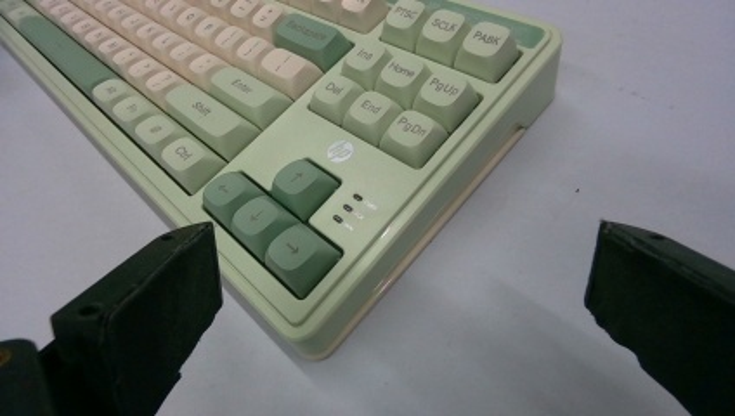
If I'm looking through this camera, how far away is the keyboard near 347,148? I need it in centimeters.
roughly 13.4 centimeters
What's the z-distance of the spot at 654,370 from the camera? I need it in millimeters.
roughly 72 millimeters
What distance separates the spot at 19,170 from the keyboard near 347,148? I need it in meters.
roughly 0.191 meters
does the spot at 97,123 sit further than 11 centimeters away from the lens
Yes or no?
yes
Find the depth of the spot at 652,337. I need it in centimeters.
roughly 7.1 centimeters
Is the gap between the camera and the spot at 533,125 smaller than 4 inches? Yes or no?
no
